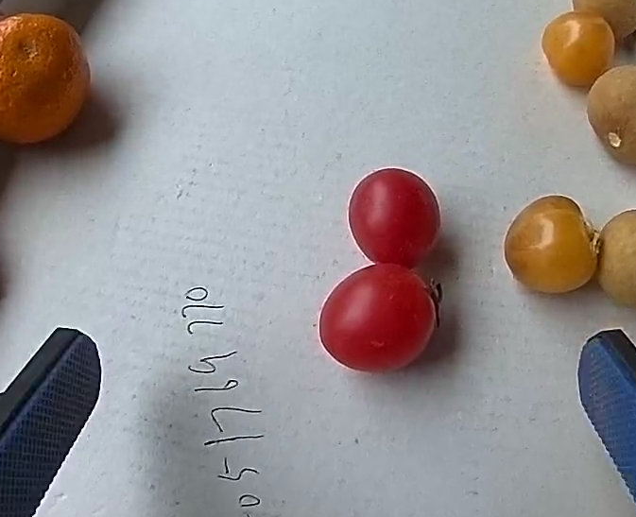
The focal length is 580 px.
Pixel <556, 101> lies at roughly 16.3 cm from the camera.
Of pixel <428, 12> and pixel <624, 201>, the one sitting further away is pixel <428, 12>.
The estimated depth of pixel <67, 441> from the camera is 9.9 cm.
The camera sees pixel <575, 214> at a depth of 12.6 cm.
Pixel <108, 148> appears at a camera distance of 15.9 cm.
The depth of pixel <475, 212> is 15.0 cm.
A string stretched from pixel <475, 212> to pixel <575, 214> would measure 3.0 cm.
